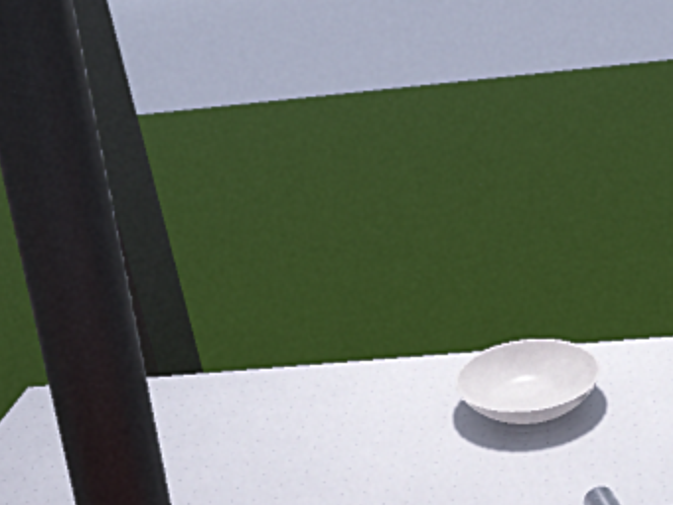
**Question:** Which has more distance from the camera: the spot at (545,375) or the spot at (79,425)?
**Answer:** the spot at (545,375)

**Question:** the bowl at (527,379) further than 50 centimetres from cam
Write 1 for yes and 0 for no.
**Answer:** 1

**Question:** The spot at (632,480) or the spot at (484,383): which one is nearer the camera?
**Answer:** the spot at (632,480)

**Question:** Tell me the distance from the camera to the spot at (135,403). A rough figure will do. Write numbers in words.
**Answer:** sixty-two centimetres

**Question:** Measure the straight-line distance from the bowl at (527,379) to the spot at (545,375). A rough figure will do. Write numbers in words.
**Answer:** two centimetres

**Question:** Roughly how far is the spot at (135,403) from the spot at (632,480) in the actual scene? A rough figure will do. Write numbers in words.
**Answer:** fifty-three centimetres

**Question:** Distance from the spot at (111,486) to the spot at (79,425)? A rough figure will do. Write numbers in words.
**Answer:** four centimetres

